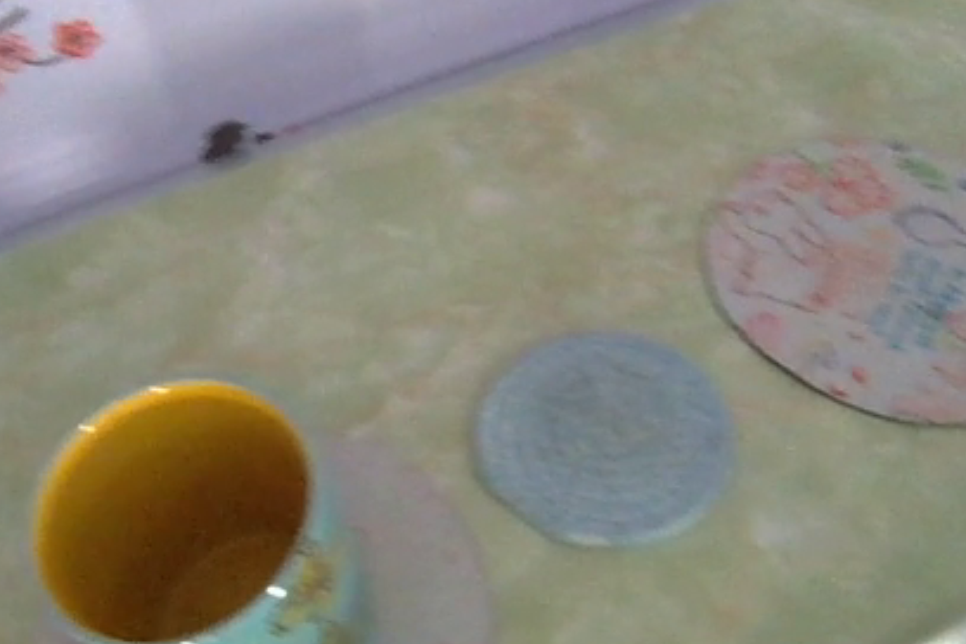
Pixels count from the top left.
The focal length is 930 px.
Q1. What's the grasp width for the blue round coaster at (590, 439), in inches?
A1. 4.2

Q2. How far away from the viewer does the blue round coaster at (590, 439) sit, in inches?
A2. 15.5

